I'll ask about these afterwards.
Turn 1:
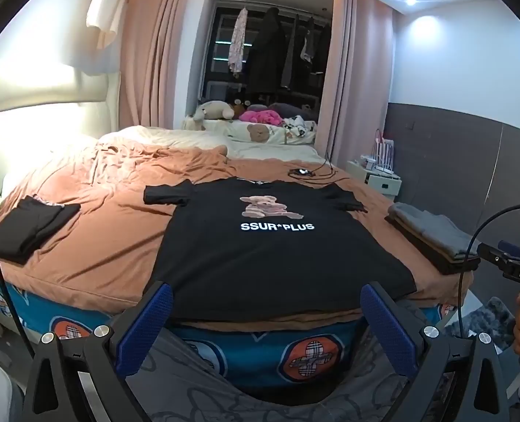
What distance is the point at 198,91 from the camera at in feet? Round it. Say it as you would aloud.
eight feet
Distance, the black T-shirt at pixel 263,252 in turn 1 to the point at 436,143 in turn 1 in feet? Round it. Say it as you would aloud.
six feet
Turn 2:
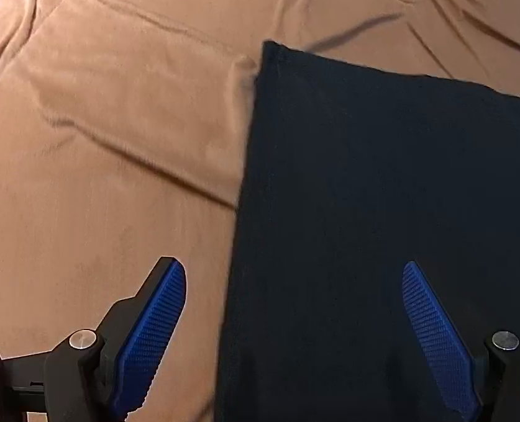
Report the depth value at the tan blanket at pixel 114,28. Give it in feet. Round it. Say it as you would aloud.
one foot
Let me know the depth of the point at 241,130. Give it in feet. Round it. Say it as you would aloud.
one foot
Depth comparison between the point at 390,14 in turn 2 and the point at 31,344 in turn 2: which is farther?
the point at 390,14 in turn 2
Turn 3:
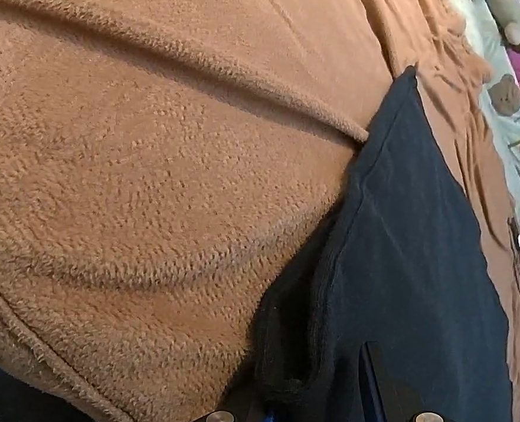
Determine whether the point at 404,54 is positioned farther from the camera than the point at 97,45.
yes
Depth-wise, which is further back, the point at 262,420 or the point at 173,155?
the point at 173,155
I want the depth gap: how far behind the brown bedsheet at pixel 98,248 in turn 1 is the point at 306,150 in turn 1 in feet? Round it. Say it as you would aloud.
five feet
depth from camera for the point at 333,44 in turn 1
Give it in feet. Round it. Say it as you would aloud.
five feet
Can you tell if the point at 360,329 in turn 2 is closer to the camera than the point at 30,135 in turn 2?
yes
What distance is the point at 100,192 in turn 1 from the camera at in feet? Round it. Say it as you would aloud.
two feet
